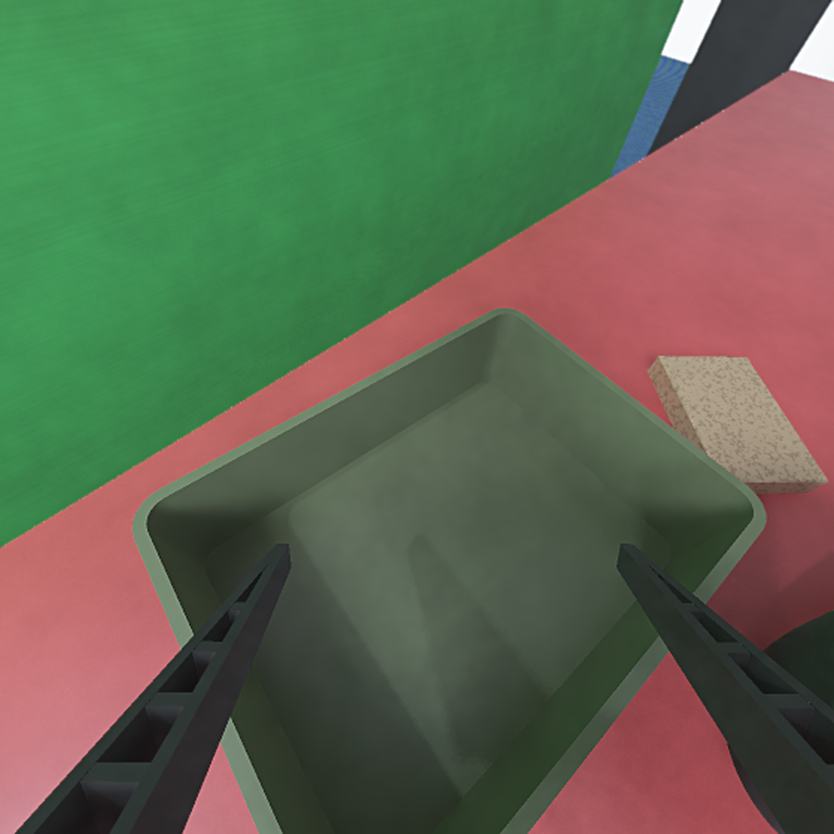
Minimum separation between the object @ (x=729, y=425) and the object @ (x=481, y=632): 3.5 cm
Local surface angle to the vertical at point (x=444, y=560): 90 deg
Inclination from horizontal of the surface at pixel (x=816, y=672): 85 deg
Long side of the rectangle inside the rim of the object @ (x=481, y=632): 16.8 cm
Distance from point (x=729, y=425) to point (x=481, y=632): 16.7 cm
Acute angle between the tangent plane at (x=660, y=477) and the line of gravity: 0 deg
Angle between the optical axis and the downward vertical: 35 deg
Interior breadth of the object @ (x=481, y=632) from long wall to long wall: 12.5 cm
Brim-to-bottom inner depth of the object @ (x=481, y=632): 5.0 cm
